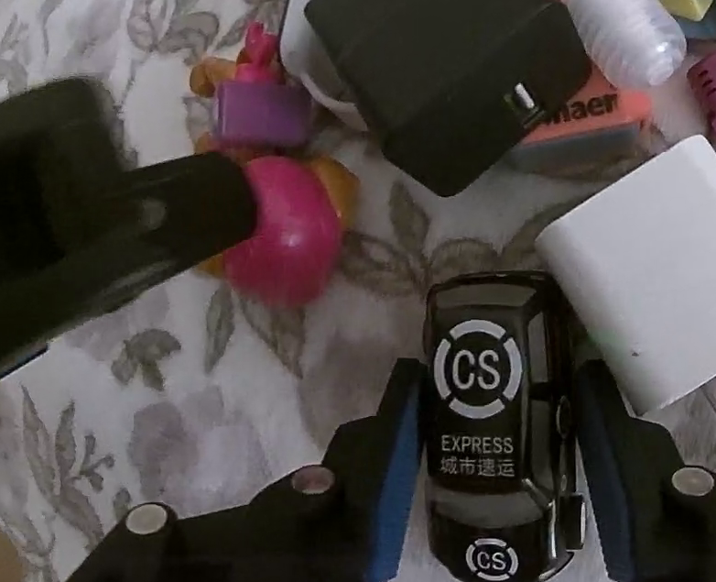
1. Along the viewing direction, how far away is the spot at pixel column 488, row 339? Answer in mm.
Roughly 105 millimeters.
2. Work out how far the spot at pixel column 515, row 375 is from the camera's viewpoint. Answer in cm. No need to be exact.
About 10 centimeters from the camera.
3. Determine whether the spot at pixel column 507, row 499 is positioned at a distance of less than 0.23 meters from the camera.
yes
